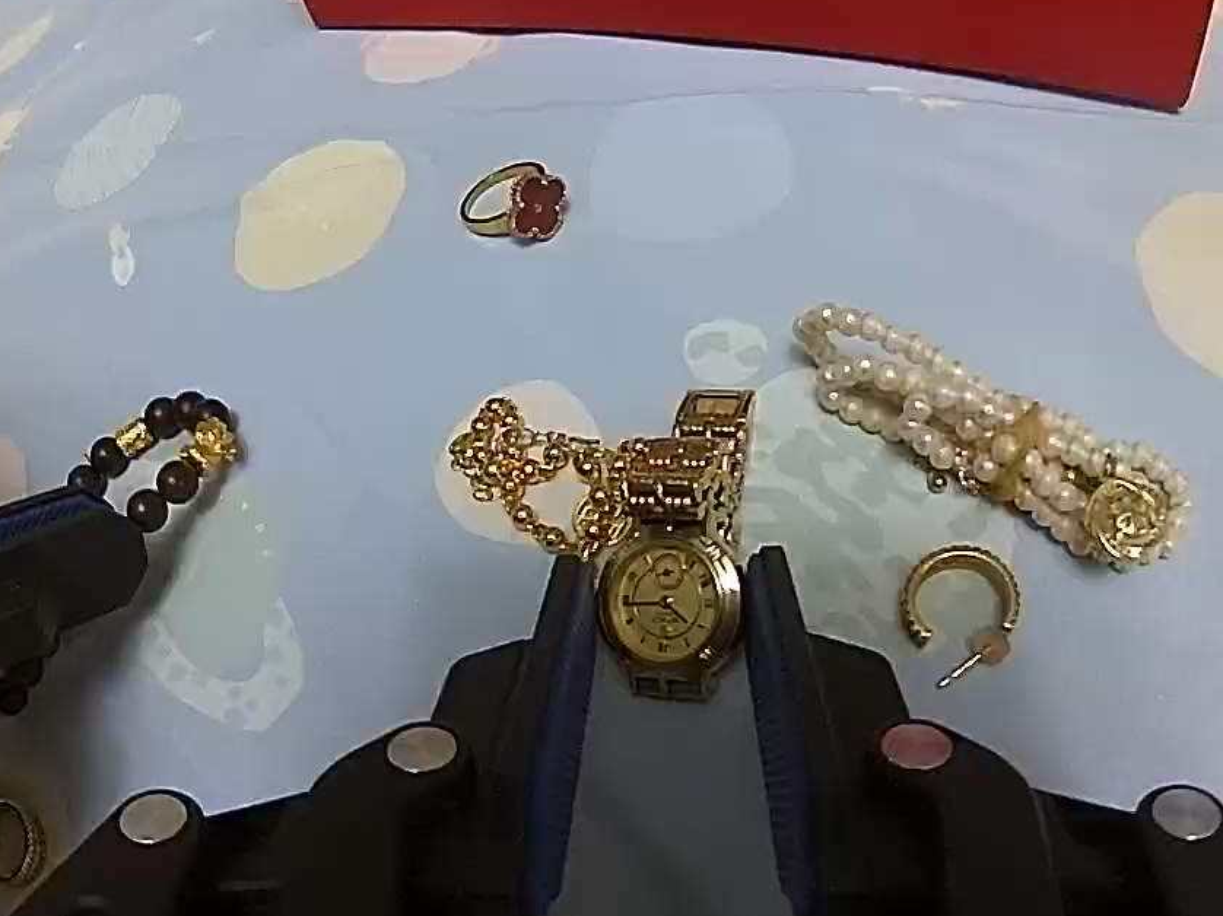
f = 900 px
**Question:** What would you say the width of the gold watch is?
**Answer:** 0.7 in

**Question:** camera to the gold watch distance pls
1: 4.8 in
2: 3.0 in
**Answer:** 1

